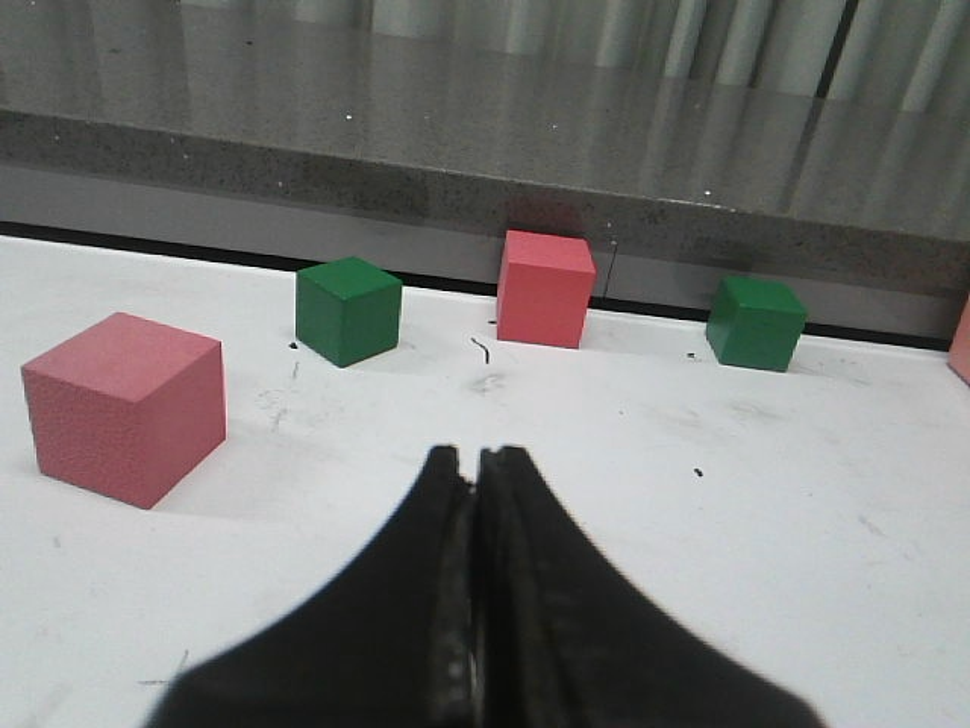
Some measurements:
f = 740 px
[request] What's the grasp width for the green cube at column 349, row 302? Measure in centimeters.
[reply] 6.5 cm.
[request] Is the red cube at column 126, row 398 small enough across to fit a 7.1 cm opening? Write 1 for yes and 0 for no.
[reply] 0
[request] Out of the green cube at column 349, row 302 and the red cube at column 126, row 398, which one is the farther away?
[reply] The green cube.
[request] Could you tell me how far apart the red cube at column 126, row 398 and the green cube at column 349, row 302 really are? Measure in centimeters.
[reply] 15.6 cm.
